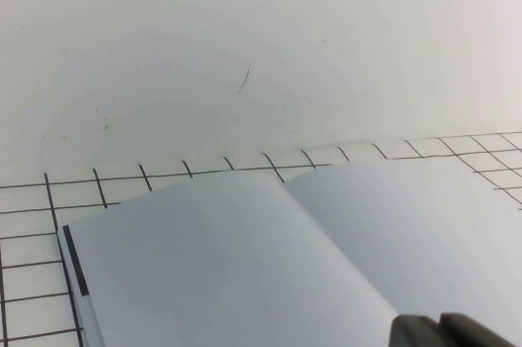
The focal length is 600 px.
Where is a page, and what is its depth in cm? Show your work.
Location: (242, 328)
Edge pixels: (92, 304), (387, 304)
Size in pixels = 387 - 92 = 295 px
Real size ≈ 21.5 cm
Distance = focal length × real size / size in pixels = 600 × 21.5 / 295 = 43.7 cm
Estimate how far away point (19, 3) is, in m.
0.480
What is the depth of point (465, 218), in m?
0.536
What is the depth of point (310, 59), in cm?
60.5
